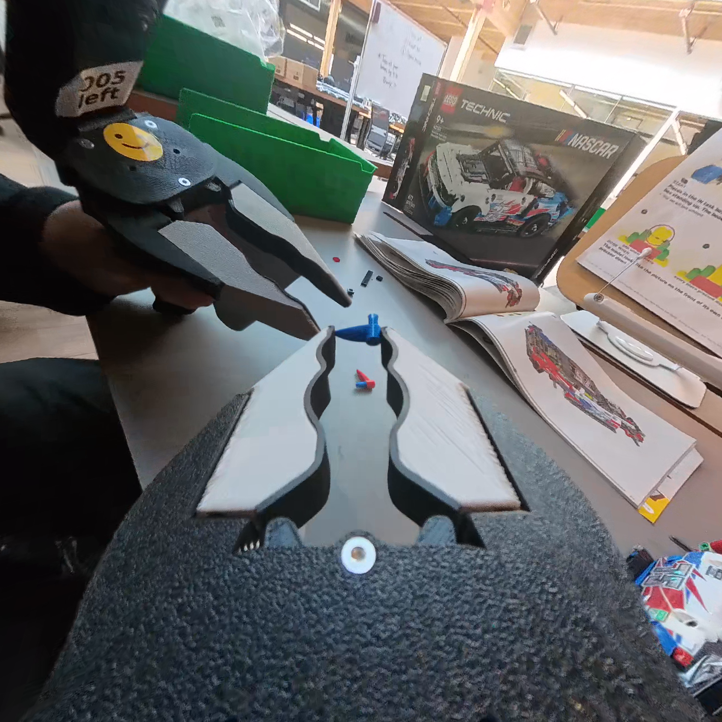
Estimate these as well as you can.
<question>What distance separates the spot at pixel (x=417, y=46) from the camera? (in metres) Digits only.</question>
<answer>2.695</answer>
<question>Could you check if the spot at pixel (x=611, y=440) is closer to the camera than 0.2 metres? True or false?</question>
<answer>False</answer>
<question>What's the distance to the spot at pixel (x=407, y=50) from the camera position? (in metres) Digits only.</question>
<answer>2.670</answer>
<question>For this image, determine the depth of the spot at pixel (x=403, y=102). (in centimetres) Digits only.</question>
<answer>298.8</answer>
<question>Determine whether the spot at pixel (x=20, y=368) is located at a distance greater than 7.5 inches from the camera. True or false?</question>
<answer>True</answer>
